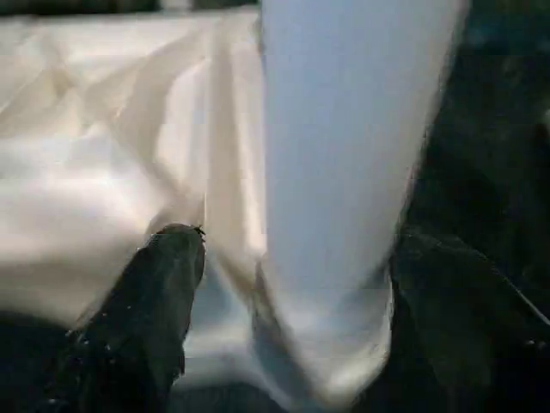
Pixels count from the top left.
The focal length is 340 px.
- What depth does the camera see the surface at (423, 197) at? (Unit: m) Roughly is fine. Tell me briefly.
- Roughly 0.22 m from the viewpoint.
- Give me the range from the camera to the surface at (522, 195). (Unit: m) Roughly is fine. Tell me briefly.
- Estimated at 0.22 m.
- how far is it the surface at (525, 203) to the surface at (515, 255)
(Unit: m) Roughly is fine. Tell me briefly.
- About 0.05 m, straight-line.
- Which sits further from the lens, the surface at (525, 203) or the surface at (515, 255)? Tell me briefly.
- The surface at (525, 203), I'd say.
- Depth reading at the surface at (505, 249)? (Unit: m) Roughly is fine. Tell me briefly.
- Maybe 0.19 m.
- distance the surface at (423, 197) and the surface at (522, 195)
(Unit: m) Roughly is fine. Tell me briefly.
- I get 0.06 m.
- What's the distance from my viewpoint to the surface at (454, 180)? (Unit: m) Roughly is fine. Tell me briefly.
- The surface at (454, 180) sits about 0.23 m away.
